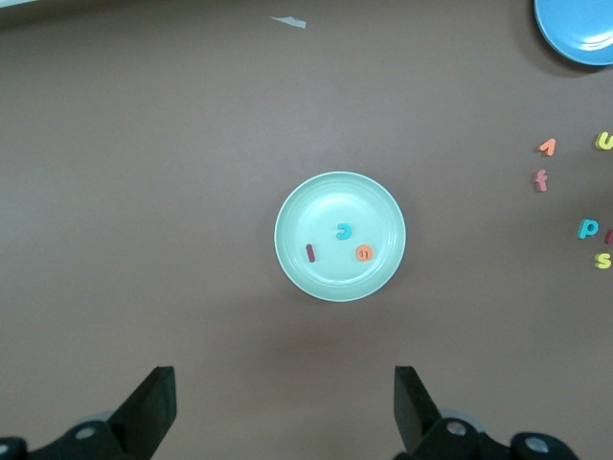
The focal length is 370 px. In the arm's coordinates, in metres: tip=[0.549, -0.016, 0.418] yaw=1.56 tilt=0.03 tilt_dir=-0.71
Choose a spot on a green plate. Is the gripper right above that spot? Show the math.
Green plate: at (339, 229)
Where the gripper would land: (308, 244)
Error right in the picture ≈ 0.049 m
Error up in the picture ≈ 0.023 m
Picture right, in the arm's axes = (cos(yaw), sin(yaw)) = (cos(1.56), sin(1.56)) = (0.011, 1.000)
Picture up, in the arm's axes = (-sin(yaw), cos(yaw)) = (-1.000, 0.011)
Move = error right × picture right + error up × picture up = 0.049 × (0.011, 1.000) + 0.023 × (-1.000, 0.011) = (-0.022, 0.049) m
New position = tip + move = (0.549, -0.016) + (-0.022, 0.049) = (0.527, 0.033) m
Distance to move = √((-0.022)² + 0.049²) = 0.054 m
Lined up (within 0.02 m)? 0.054 ≥ 0.02, so no
